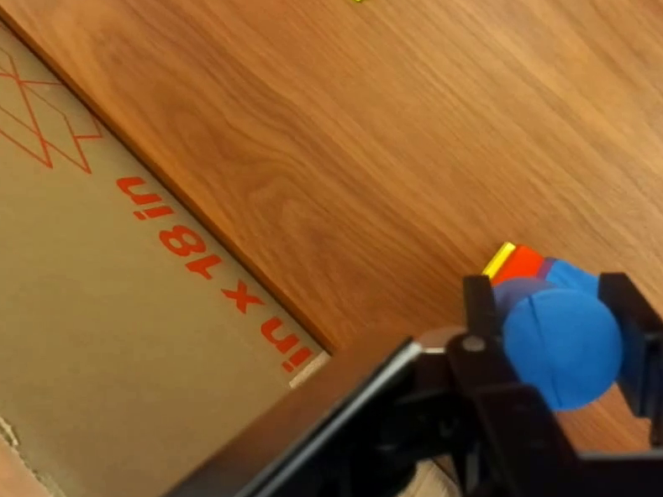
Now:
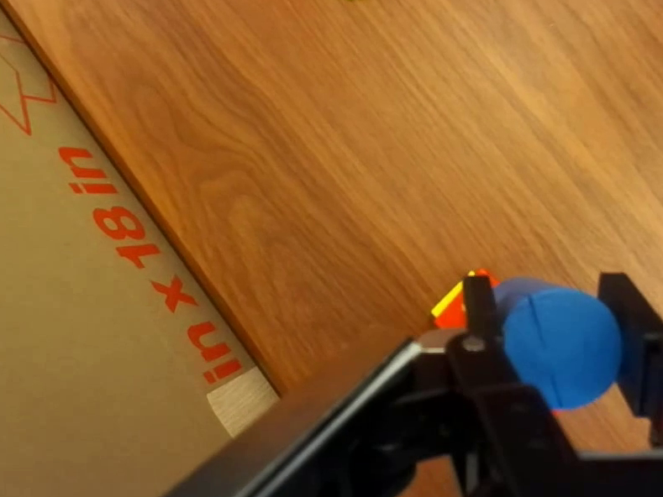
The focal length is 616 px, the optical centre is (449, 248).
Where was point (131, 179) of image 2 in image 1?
[184, 198]
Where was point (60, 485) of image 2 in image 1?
hidden
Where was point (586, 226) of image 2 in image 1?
[607, 184]
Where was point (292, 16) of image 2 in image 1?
[307, 25]
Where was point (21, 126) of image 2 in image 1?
[81, 166]
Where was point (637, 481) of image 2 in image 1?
on the gripper
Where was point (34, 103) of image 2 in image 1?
[86, 142]
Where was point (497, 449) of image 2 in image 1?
on the gripper
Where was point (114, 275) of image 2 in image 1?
[192, 290]
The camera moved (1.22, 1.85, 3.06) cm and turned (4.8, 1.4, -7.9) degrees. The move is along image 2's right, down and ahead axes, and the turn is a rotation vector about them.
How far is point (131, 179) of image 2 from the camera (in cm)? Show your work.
Same point in image 1: (184, 198)
Lens distortion: small
Without the rotation = (184, 198) rotated by (-4.8, -1.4, 7.9) degrees = (174, 212)
Shift in x = 174 − 131 = 43 px
Pixels from centre = 174 − 449 = -275 px
Depth = (focal length × move right − pixels from centre × move ahead) ÷ shift = (616 × 1.22 − (-275) × 3.06) ÷ 43 = (751.52 − (-841.5)) ÷ 43 = 1593.02 ÷ 43 = 37.0 cm
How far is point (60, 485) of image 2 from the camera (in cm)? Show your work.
Same point in image 1: hidden, so can't triangulate
Depth ≈ 22.2 cm
